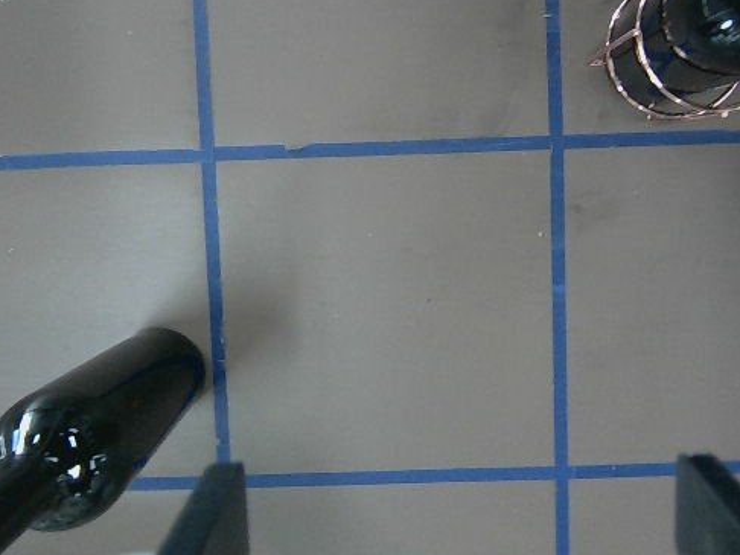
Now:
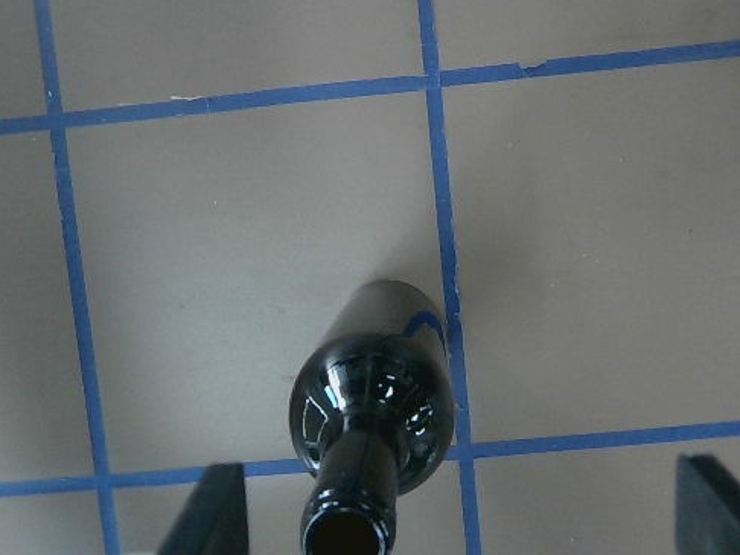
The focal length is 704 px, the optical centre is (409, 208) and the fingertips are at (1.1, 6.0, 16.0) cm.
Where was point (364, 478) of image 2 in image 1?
out of view
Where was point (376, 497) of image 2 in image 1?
out of view
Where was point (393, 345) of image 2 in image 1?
[88, 403]
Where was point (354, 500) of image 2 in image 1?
out of view
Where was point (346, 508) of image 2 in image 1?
out of view
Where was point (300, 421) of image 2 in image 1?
out of view
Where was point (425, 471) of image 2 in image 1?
[96, 509]
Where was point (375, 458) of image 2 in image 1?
[7, 501]
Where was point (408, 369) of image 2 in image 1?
[92, 425]
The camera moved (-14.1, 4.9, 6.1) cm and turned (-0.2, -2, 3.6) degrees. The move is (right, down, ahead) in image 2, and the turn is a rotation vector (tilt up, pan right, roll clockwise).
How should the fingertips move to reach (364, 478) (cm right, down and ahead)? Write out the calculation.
In image 1: out of view, so can't triangulate
Depth: about 22.3 cm
Right of the camera = (x - centre x) * depth / focal length = (364 - 409) * 22.3 / 704 = -1.4 cm
Down from the camera = (y - centre y) * depth / focal length = (478 - 208) * 22.3 / 704 = 8.6 cm
Offset = (right, down, depth) - fingertips = (-1.4, 8.6, 22.3) - (1.1, 6.0, 16.0) = (-2.5, 2.6, 6.3) cm
Between the fingers? no
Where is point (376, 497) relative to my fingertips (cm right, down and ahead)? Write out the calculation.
In image 1: out of view, so can't triangulate
Depth: about 21.4 cm
Right of the camera = (x - centre x) * depth / focal length = (376 - 409) * 21.4 / 704 = -1.0 cm
Down from the camera = (y - centre y) * depth / focal length = (497 - 208) * 21.4 / 704 = 8.8 cm
Offset = (right, down, depth) - fingertips = (-1.0, 8.8, 21.4) - (1.1, 6.0, 16.0) = (-2.1, 2.8, 5.4) cm
Between the fingers? no
